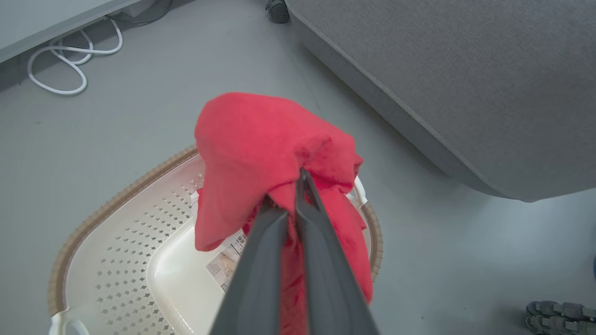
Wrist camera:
How far from the camera would you say the basket @ column 106, row 260 is, in cm? Roughly is fine. Write numbers in words.
twenty-four centimetres
Distance, the basket @ column 106, row 260 to the red garment @ column 269, row 153, in cm? Roughly is fine. Write numbers in words.
twenty-seven centimetres
which one closer to camera, point column 134, row 101 or the red garment @ column 269, row 153?
the red garment @ column 269, row 153
